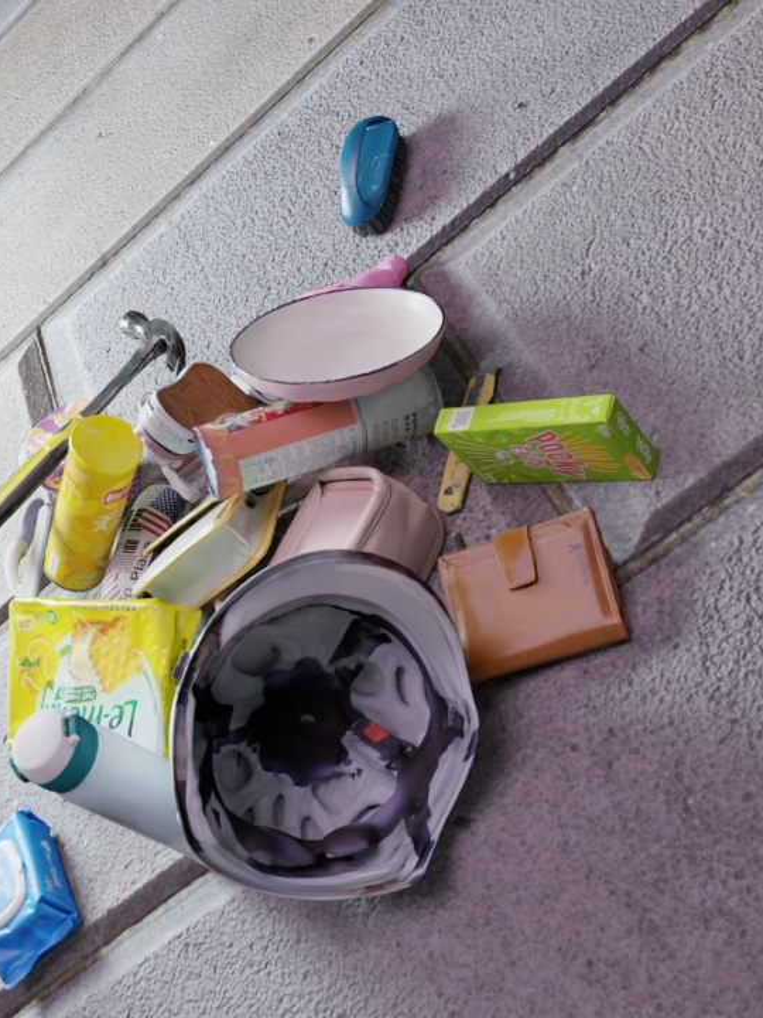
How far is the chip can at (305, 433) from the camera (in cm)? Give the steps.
Edges: (203, 462), (441, 395)
Actual size across the view ≈ 22.0 cm
Size in the image = √((441 − 203)² + (462 − 395)²) = 247 px
Focal length ≈ 1300 px
Distance from the camera = focal length × actual size / size in the image = 1300 × 22.0 / 247 = 115.8 cm
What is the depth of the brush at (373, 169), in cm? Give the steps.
Edges: (373, 115), (373, 235)
Actual size across the view ≈ 12.7 cm
Size in the image = 235 − 115 = 120 px
Distance from the camera = focal length × actual size / size in the image = 1300 × 12.7 / 120 = 137.6 cm
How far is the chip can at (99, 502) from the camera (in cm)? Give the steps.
Edges: (112, 416), (75, 592)
Actual size across the view ≈ 18.2 cm
Size in the image = √((112 − 75)² + (592 − 416)²) = 180 px
Distance from the camera = focal length × actual size / size in the image = 1300 × 18.2 / 180 = 131.4 cm
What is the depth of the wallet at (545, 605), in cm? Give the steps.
Edges: (454, 625), (615, 575)
Actual size across the view ≈ 12.9 cm
Size in the image = √((615 − 454)² + (625 − 575)²) = 169 px
Distance from the camera = focal length × actual size / size in the image = 1300 × 12.9 / 169 = 99.2 cm
